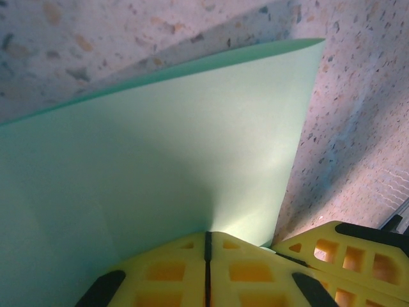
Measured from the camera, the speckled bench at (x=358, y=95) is 0.117 metres away.
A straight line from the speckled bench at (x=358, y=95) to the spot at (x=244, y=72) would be 0.085 metres long.
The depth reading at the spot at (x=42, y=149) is 0.043 metres.
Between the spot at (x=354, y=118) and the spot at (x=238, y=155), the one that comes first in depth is the spot at (x=238, y=155).
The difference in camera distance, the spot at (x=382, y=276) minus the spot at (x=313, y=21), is 0.036 metres.
